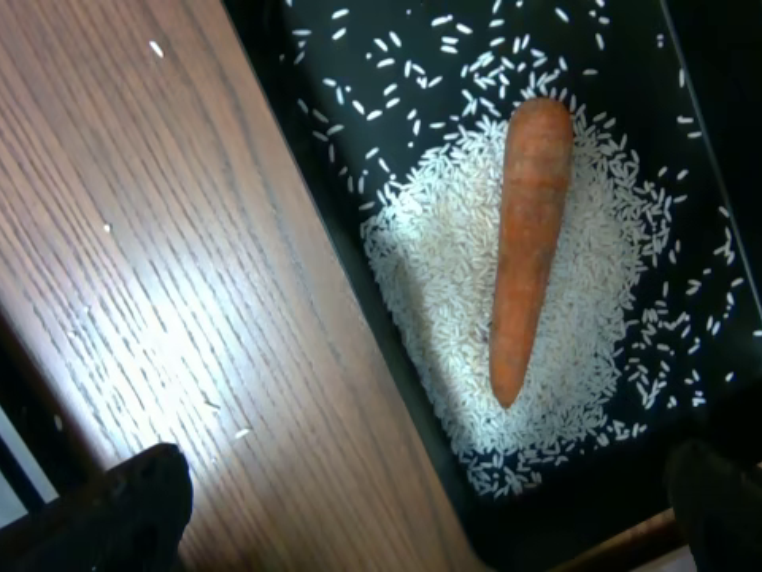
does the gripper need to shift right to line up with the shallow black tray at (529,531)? Yes.
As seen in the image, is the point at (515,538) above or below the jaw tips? Below.
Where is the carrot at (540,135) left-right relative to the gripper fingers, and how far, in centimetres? 4.5 to the right
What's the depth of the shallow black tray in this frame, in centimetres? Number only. 23.0
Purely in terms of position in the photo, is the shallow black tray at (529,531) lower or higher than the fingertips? Lower.
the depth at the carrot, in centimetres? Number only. 20.2
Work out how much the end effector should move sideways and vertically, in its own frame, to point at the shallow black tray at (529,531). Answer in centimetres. 4.7 to the right, 12.7 down
